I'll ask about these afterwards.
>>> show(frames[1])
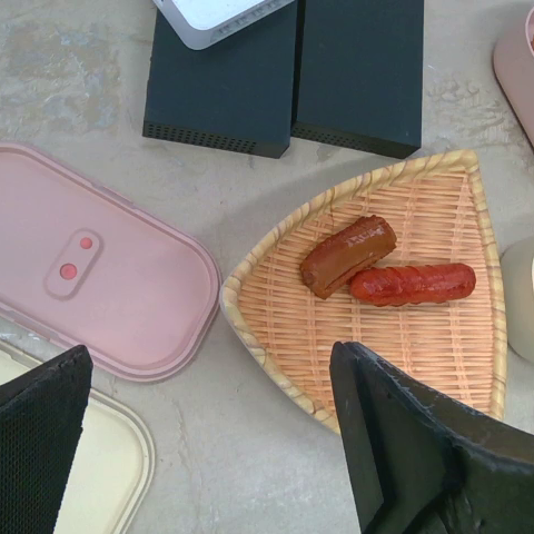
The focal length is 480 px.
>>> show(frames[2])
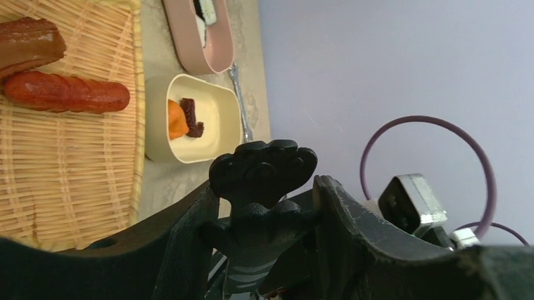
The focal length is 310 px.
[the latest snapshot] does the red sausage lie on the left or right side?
left
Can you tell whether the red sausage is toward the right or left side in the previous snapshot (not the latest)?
right
